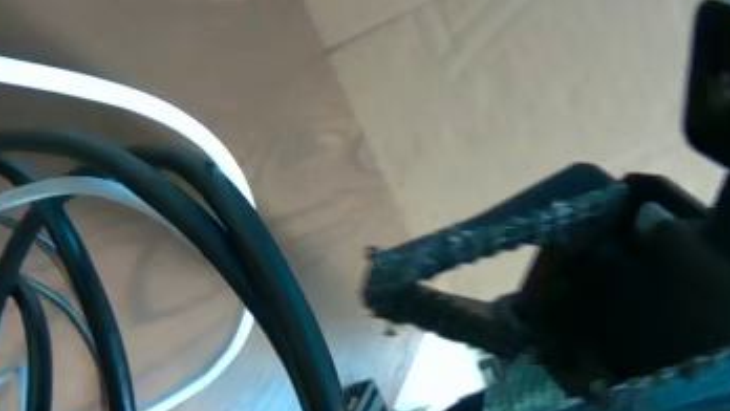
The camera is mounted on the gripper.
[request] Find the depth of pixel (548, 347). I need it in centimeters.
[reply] around 20.9 cm
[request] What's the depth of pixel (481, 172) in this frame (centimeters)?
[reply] around 91.8 cm
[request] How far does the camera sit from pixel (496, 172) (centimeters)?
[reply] around 91.1 cm
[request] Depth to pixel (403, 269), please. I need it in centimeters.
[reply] around 17.7 cm
